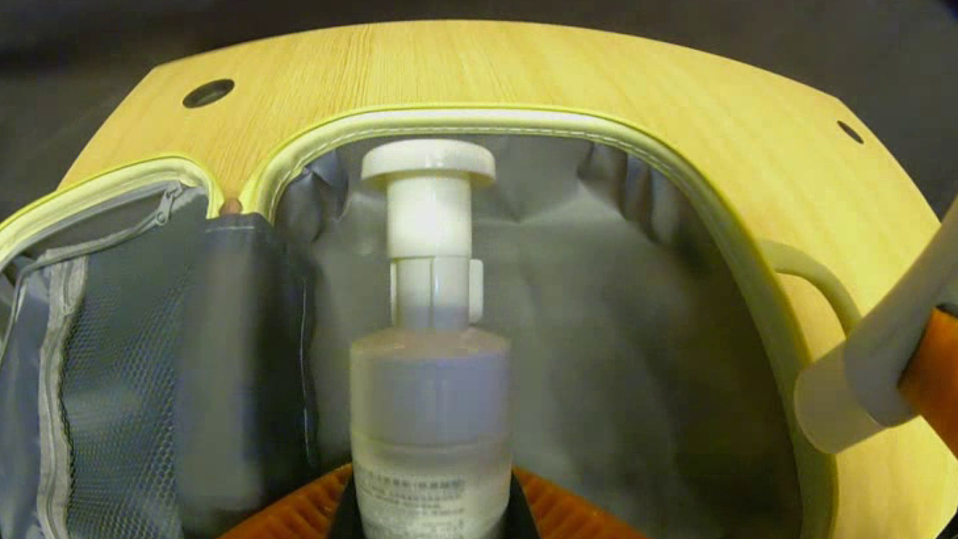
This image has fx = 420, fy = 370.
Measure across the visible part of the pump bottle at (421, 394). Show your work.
Real size ≈ 4.1 cm
Opposite edges: (351, 395), (510, 393)
Apparent size = √((510 - 351)² + (395 - 393)²) = 159 px
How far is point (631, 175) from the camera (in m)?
0.19
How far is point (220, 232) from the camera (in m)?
0.15
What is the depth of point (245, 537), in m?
0.09
